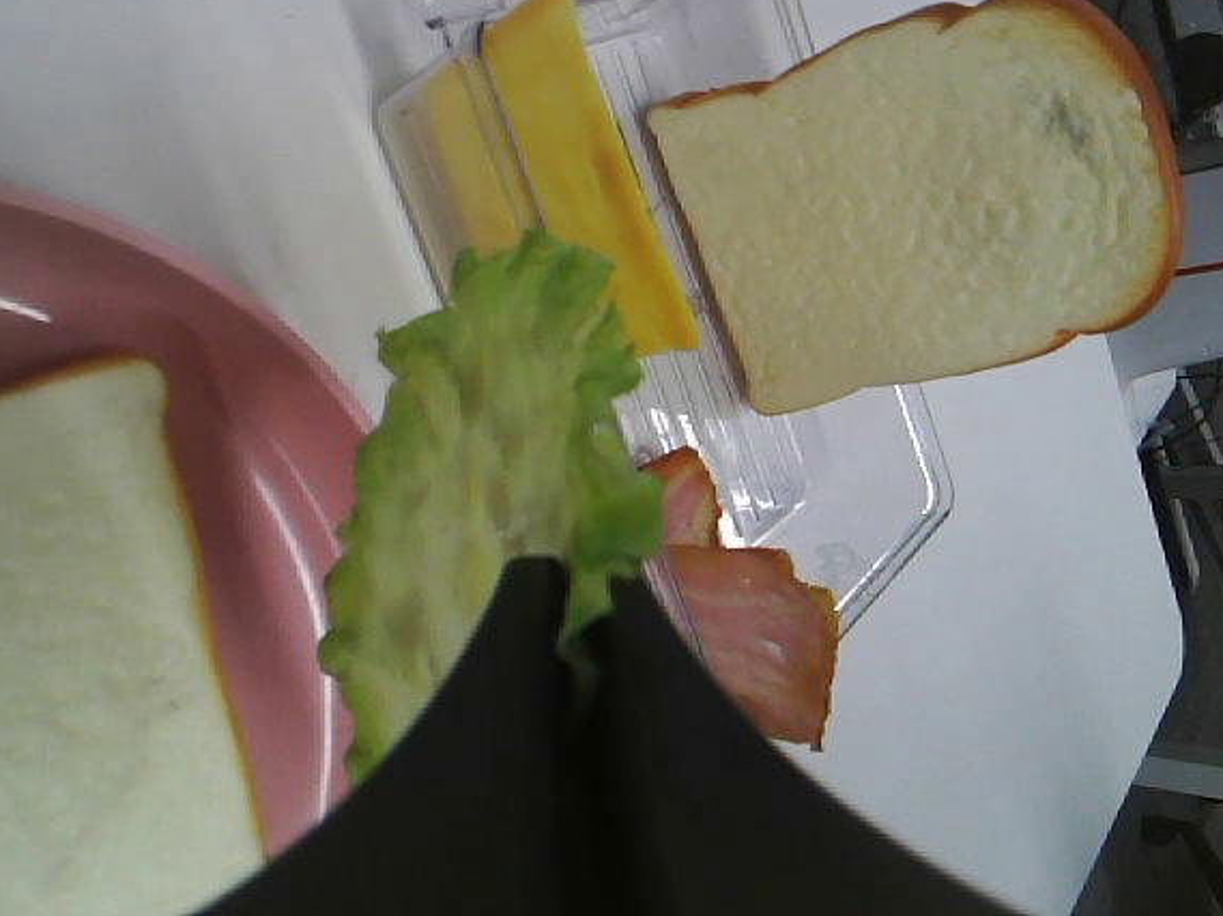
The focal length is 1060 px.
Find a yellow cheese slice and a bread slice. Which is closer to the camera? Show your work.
Yellow cheese slice: at (581, 175), depth ≈ 22.2 cm
Bread slice: at (940, 201), depth ≈ 29.2 cm
Compare the depths: 22.2 < 29.2
Answer: yellow cheese slice
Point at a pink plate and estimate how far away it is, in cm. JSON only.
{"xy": [3, 287], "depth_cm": 19.4}
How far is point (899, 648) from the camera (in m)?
0.416
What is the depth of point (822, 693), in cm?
22.7
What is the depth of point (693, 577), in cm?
25.0
